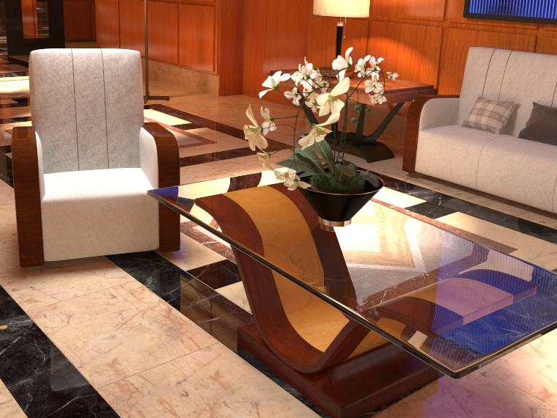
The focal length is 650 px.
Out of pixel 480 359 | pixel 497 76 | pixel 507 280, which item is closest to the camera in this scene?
pixel 480 359

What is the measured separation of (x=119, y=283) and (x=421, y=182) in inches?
96.7

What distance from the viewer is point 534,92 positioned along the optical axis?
14.1 ft

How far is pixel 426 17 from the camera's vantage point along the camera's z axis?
204 inches

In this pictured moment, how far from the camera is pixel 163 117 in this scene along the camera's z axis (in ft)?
21.0

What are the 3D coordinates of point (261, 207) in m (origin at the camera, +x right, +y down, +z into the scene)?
(-0.07, -0.01, 2.50)

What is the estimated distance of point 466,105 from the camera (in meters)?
4.70

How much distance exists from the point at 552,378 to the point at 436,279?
77cm

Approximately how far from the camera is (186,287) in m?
2.94

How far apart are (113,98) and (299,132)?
9.59 ft

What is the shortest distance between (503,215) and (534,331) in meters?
2.46

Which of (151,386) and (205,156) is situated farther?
(205,156)

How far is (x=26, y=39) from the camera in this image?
10.7 meters

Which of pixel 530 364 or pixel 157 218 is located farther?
pixel 157 218

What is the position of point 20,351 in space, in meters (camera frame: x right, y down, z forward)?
(-0.93, 0.52, 2.40)

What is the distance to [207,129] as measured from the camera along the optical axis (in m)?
5.98

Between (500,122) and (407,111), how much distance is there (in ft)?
4.17

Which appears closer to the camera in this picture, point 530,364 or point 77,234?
point 530,364

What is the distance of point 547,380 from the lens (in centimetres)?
236

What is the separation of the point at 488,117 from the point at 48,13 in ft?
28.8

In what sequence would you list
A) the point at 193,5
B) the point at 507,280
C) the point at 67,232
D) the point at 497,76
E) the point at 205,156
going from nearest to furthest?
the point at 507,280
the point at 67,232
the point at 497,76
the point at 205,156
the point at 193,5

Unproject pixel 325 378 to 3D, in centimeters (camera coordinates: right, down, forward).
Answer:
(15, 55, 215)

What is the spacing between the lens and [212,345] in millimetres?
2497
